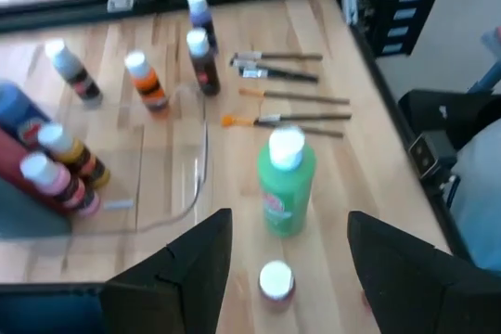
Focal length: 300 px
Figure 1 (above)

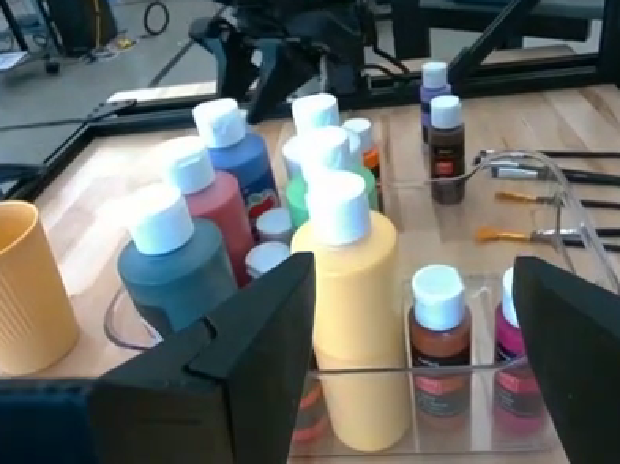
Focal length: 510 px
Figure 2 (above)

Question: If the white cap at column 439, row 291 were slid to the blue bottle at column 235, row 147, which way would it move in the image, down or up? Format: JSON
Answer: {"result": "up"}

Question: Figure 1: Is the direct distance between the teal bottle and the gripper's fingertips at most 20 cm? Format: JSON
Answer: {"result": true}

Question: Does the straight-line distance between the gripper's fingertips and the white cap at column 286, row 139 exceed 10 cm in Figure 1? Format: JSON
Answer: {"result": true}

